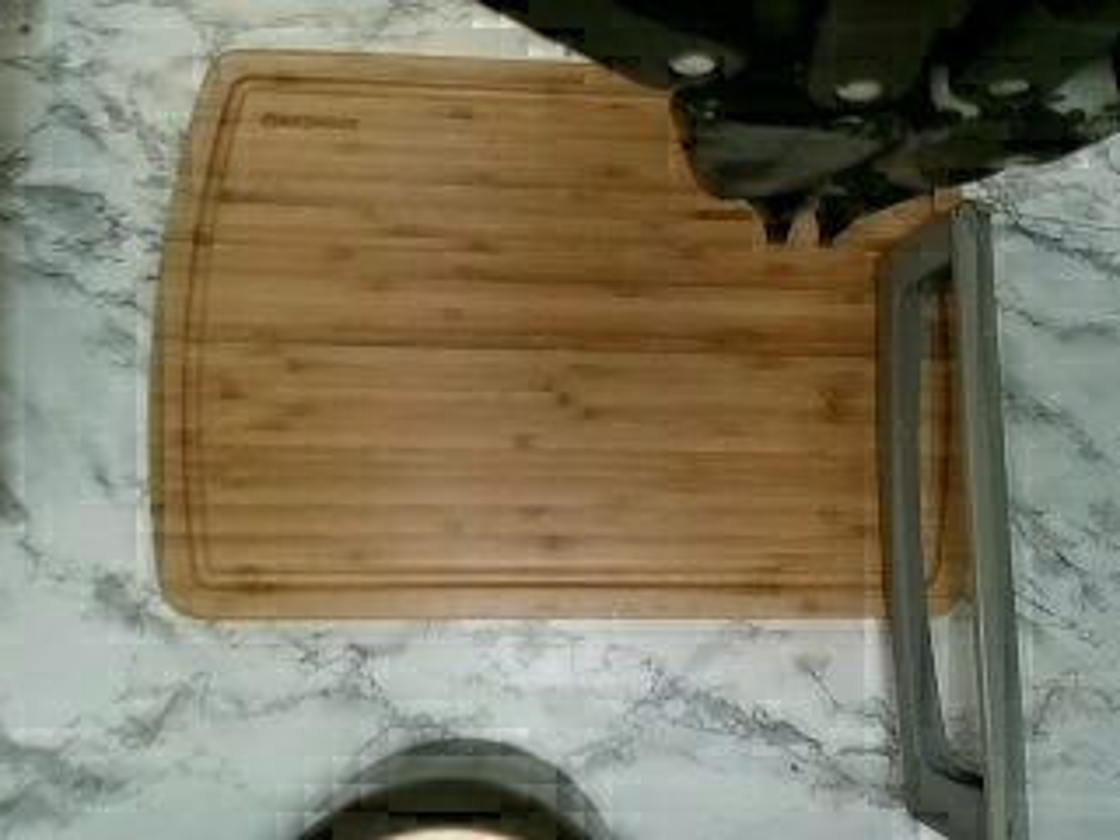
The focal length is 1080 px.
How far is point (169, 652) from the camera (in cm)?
53.1
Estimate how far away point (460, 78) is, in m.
0.58
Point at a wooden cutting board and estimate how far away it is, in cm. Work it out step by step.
Pixel: (512, 411)
Edges: (159, 330), (873, 359)
Span in the image = √((873 - 159)² + (359 - 330)²) = 715 px
True span ≈ 36.6 cm
Depth = focal length · true span / span in the image = 1080 · 36.6 / 715 = 55.3 cm
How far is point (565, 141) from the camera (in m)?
0.58
